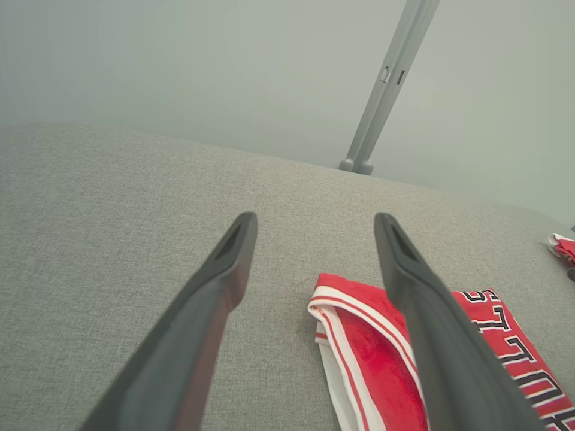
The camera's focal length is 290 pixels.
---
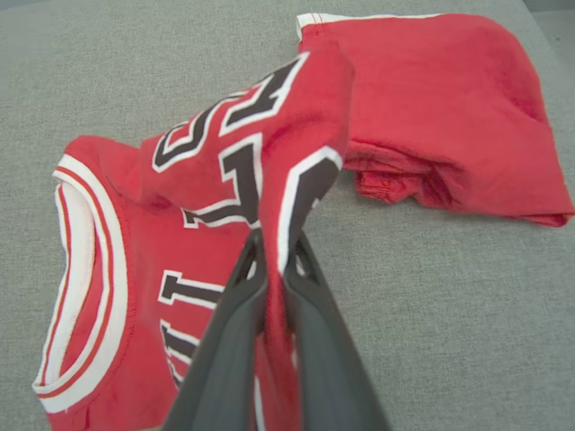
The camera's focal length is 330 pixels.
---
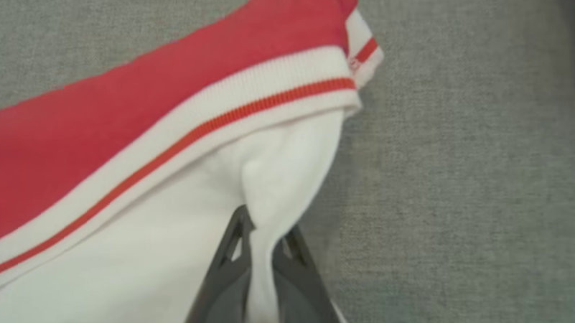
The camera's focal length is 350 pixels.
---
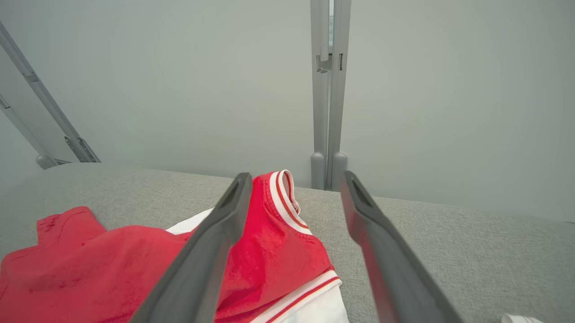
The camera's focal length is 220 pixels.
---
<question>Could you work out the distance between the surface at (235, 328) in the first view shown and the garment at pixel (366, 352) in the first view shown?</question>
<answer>105 mm</answer>
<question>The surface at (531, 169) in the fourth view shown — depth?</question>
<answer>455 mm</answer>
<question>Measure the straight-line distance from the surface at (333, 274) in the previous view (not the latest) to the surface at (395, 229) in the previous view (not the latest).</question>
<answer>27 mm</answer>
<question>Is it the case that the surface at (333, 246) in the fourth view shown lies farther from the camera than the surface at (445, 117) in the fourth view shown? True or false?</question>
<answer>false</answer>
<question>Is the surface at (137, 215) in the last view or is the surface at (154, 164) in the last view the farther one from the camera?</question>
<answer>the surface at (154, 164) in the last view</answer>
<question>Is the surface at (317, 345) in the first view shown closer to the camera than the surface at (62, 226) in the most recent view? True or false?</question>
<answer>true</answer>
